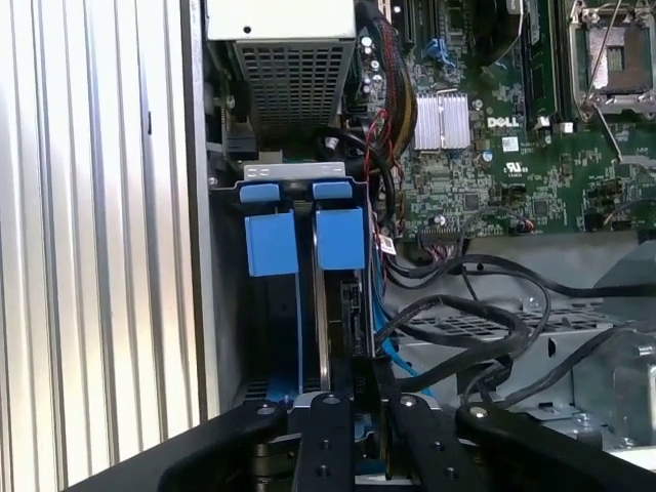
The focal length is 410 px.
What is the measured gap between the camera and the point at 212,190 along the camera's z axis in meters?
0.168

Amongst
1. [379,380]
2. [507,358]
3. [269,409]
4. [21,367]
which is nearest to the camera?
[269,409]

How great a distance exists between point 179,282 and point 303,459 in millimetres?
267

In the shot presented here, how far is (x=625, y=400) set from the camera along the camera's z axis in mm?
201

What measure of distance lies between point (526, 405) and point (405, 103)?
0.198 meters

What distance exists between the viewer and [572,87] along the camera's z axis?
328 mm

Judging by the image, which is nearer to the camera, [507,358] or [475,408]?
[475,408]

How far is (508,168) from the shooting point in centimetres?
32.6

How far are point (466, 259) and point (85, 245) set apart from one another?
0.298m

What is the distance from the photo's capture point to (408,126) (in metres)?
0.256

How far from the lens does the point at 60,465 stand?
12.11 inches

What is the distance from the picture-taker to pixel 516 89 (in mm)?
327

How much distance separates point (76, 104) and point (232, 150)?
21.1 centimetres

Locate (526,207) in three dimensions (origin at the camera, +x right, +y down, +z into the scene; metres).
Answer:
(0.162, -0.036, 0.328)

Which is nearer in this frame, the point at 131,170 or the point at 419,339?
the point at 419,339

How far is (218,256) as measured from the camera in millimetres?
176

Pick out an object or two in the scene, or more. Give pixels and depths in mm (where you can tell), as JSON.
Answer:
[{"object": "blue cable", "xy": [391, 351]}, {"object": "disk", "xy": [347, 308], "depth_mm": 182}]

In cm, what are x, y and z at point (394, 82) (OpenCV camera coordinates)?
(4.1, -10.4, 24.9)
